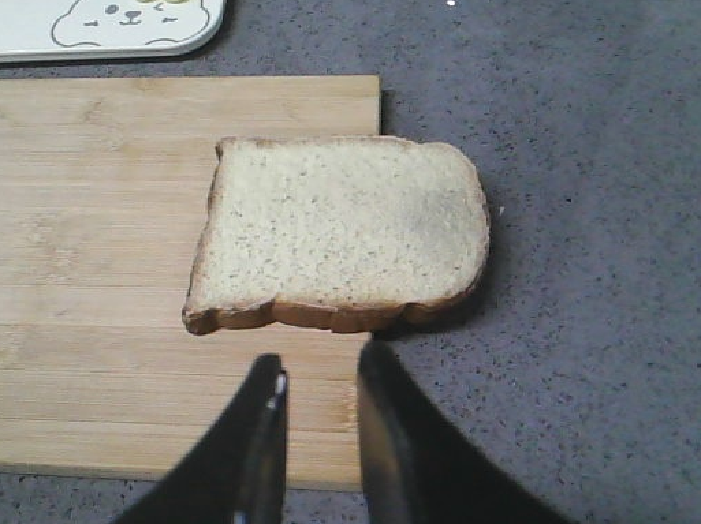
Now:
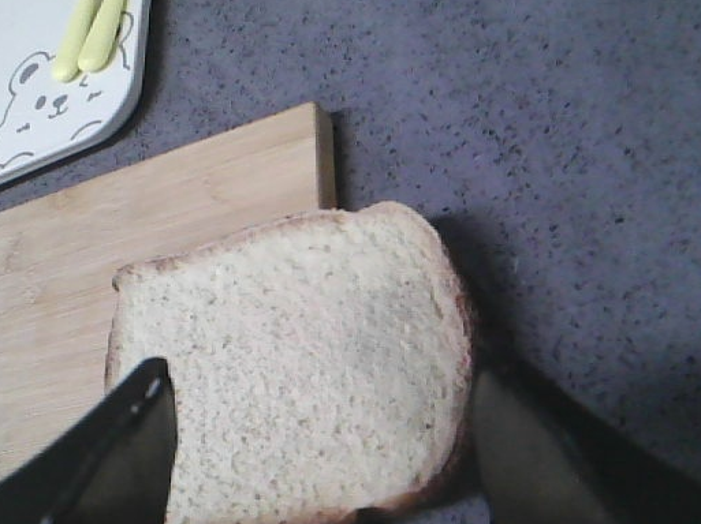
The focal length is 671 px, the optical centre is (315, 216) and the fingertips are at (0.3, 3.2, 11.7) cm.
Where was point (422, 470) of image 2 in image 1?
[452, 288]
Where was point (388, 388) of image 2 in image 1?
[433, 244]
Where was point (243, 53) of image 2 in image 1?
[310, 31]
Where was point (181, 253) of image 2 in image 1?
[279, 138]
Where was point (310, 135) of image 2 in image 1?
[375, 95]
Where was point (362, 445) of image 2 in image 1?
[413, 271]
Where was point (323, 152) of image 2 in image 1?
[380, 109]
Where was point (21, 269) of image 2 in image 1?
[101, 124]
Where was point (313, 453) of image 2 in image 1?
[378, 270]
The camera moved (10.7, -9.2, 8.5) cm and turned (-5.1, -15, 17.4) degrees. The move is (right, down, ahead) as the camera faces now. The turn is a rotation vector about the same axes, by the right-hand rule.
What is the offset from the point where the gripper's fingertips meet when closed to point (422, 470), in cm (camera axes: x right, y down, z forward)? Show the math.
In image 1: (452, 288)
Lens distortion: small
With the camera's turn undone = (452, 288) rotated by (5.1, 15, -17.4) degrees = (655, 156)
Shift in y = 156 - 470 = -314 px
Pixels from centre = 156 - 216 = -60 px
Depth = (focal length * move down - pixels from centre * move ahead) / shift = (671 * (-9.2) - (-60) * 8.5) / (-314) = (-6173.2 - (-510)) / (-314) = -5663.2 / (-314) = 18.0 cm
Right of the camera = (x - centre x) * depth / focal length = (422 - 315) * 18.0 / 671 = 2.9 cm
Down from the camera = (y - centre y) * depth / focal length = (470 - 216) * 18.0 / 671 = 6.8 cm
Offset = (right, down, depth) - fingertips = (2.9, 6.8, 18.0) - (0.3, 3.2, 11.7) = (2.6, 3.6, 6.3) cm
Between the fingers? no
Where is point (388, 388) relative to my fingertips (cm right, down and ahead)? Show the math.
In image 1: (433, 244)
Lens distortion: small
With the camera's turn undone = (433, 244) rotated by (5.1, 15, -17.4) degrees = (619, 117)
Shift in y = 117 - 388 = -271 px
Pixels from centre = 117 - 216 = -99 px
Depth = (focal length * move down - pixels from centre * move ahead) / shift = (671 * (-9.2) - (-99) * 8.5) / (-271) = (-6173.2 - (-841.5)) / (-271) = -5331.7 / (-271) = 19.7 cm
Right of the camera = (x - centre x) * depth / focal length = (388 - 315) * 19.7 / 671 = 2.1 cm
Down from the camera = (y - centre y) * depth / focal length = (388 - 216) * 19.7 / 671 = 5.0 cm
Offset = (right, down, depth) - fingertips = (2.1, 5.0, 19.7) - (0.3, 3.2, 11.7) = (1.8, 1.8, 8.0) cm
Between the fingers? no
